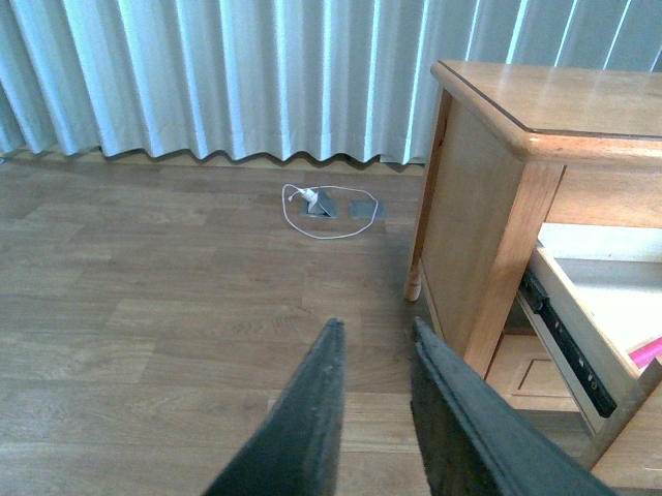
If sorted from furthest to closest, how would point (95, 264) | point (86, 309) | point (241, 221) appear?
1. point (241, 221)
2. point (95, 264)
3. point (86, 309)

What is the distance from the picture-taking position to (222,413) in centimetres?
69.5

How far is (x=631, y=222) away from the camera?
409mm

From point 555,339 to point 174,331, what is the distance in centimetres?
71.5

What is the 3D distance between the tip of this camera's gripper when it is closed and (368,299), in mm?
876

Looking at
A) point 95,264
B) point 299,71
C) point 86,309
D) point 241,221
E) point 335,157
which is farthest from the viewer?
point 335,157

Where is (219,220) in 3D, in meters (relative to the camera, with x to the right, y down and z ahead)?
(-0.335, -0.102, 1.252)

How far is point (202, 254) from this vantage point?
1.092 metres

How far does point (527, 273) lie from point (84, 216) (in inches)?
49.07

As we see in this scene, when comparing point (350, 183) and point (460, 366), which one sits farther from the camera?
point (350, 183)

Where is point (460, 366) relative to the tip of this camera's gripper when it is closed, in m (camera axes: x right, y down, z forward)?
(0.015, 0.003, -0.024)

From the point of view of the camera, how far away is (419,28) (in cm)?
133.0

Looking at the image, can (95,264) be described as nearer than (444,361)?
No

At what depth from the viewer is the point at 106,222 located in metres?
1.211

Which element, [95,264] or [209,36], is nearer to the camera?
[95,264]

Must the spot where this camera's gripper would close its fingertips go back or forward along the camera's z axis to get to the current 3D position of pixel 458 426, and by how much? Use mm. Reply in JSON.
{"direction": "back", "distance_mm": 37}

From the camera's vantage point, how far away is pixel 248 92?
146.2 centimetres

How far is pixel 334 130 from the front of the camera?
156.3 cm

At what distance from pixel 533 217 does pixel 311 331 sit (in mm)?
563

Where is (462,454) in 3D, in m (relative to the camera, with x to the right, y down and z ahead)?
(0.021, 0.031, 0.064)

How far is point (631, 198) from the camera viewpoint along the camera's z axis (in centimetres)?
39.3

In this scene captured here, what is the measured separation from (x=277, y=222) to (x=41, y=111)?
104.7cm

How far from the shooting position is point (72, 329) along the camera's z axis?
0.847 metres

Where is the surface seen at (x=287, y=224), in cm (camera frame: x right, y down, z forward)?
(-13.0, -8.8, 124.6)

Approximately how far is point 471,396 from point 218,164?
5.455 ft

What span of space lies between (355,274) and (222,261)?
0.343 metres

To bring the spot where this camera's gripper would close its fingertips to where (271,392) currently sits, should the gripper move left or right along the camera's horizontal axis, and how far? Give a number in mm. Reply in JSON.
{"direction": "left", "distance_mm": 115}
